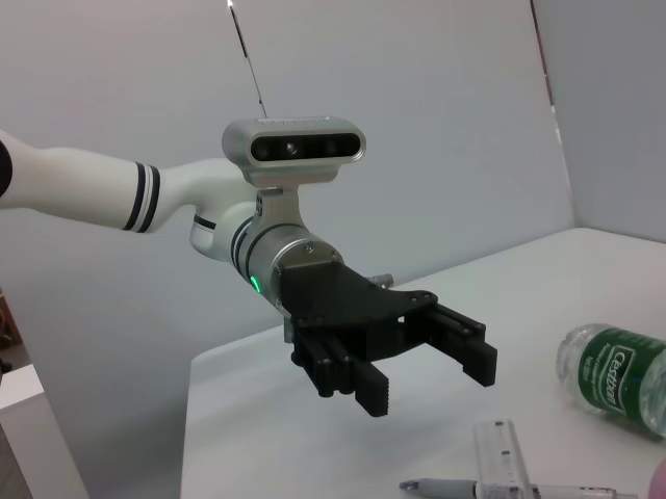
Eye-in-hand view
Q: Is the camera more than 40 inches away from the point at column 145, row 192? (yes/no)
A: no
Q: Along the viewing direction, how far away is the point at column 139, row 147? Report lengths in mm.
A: 824
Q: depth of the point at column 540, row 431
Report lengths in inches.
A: 18.1
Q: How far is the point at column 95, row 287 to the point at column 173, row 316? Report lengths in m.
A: 0.109
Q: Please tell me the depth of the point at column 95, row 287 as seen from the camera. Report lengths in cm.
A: 85.3
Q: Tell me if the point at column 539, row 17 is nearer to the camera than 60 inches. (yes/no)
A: yes
